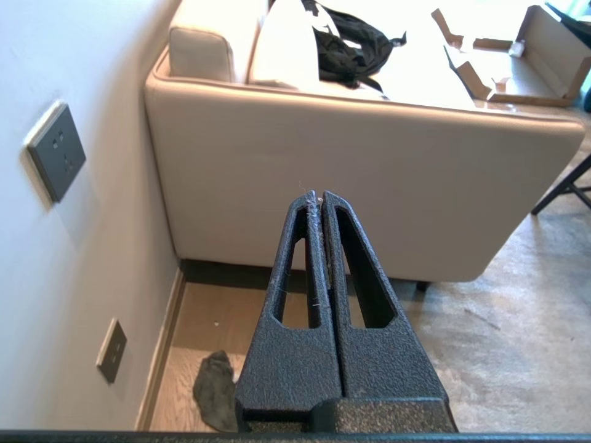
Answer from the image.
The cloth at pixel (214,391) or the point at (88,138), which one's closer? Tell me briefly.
Going with the point at (88,138).
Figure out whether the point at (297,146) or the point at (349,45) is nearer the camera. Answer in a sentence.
That's the point at (297,146).
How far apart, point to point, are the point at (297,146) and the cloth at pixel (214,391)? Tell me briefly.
roughly 615mm
